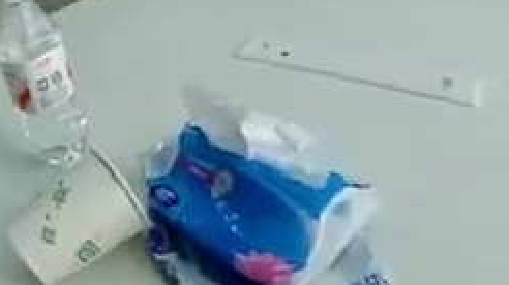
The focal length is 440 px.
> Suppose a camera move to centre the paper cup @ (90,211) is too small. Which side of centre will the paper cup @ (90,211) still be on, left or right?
left
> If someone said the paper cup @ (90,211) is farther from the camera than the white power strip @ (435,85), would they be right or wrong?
wrong
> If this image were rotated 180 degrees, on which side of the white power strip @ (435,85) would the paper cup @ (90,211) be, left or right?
right
